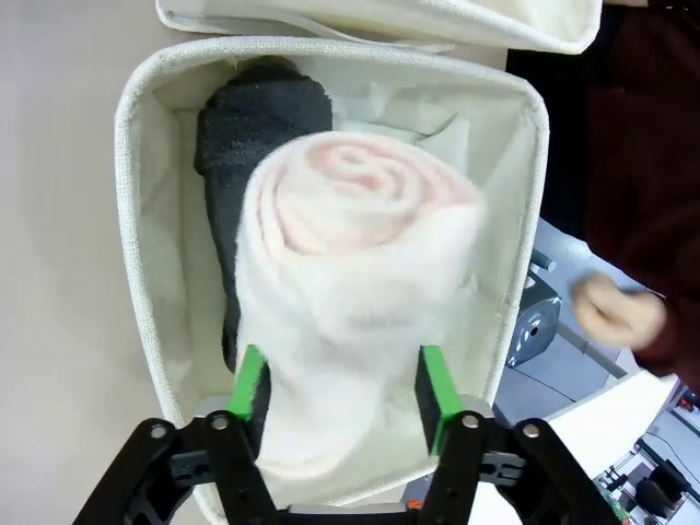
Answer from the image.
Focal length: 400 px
As for the surface at (666, 408) and the surface at (70, 342), the farther away is the surface at (666, 408).
As for the surface at (140, 405) and the surface at (173, 25), the farther away is the surface at (140, 405).
As for the surface at (182, 198) and the surface at (188, 457), the farther away is the surface at (182, 198).
